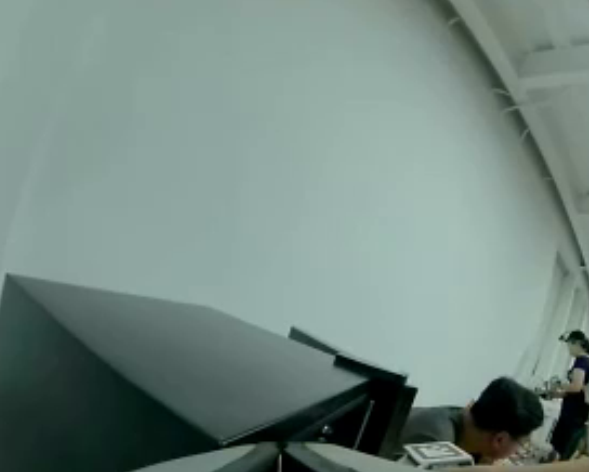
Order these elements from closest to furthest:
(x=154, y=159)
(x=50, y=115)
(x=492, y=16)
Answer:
(x=50, y=115), (x=154, y=159), (x=492, y=16)

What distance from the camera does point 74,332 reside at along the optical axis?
210 millimetres

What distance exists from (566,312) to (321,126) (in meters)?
4.520

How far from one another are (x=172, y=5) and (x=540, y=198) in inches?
121.16

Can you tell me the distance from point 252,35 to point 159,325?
95.3cm

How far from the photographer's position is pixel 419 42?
4.732 ft

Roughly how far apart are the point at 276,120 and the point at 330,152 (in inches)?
9.31

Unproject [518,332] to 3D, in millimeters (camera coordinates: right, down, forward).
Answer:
(2066, 823, 2595)

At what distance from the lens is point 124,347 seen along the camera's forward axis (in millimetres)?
219

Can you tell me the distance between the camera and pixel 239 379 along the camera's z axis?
0.762ft

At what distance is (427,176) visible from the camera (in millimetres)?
1506

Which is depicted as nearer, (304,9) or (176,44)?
(176,44)

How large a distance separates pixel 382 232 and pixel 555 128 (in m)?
2.108

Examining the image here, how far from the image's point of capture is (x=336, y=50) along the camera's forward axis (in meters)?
1.146

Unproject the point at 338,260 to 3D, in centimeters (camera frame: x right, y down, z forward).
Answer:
(16.5, 9.1, 120.3)

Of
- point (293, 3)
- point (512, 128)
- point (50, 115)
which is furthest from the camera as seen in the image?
point (512, 128)

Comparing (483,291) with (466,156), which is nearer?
(466,156)

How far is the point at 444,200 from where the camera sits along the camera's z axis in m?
1.610

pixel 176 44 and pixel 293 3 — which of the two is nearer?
pixel 176 44

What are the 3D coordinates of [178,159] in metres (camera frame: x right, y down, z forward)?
(-0.305, -0.210, 0.841)

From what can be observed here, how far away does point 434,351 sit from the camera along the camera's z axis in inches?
66.73

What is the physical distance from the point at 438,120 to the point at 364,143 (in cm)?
57.8

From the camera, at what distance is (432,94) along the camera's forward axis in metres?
1.506
